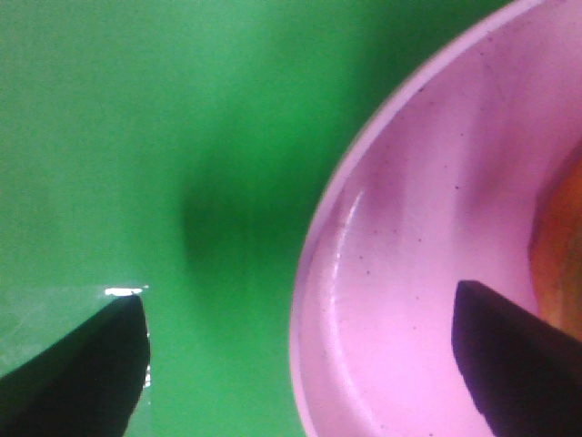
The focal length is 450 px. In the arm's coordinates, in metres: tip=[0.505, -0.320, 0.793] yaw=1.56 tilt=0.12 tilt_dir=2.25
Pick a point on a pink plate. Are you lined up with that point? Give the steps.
Pink plate: at (435, 191)
Where the gripper would land: (280, 266)
Gap right in the image ≈ 0.047 m
Gap up in the image ≈ 0.029 m
Image right, in the arm's axes = (cos(yaw), sin(yaw)) = (cos(1.56), sin(1.56)) = (0.011, 1.000)
Image up, in the arm's axes = (-sin(yaw), cos(yaw)) = (-1.000, 0.011)
Move = gap right * image right + gap up * image up = 0.047 * (0.011, 1.000) + 0.029 * (-1.000, 0.011) = (-0.028, 0.047) m
Target = tip + move = (0.505, -0.320) + (-0.028, 0.047) = (0.477, -0.273) m
Distance to move = sqrt((-0.028)^2 + 0.047^2) = 0.055 m
Lined up (within 0.02 m)? 0.055 >= 0.02, so no
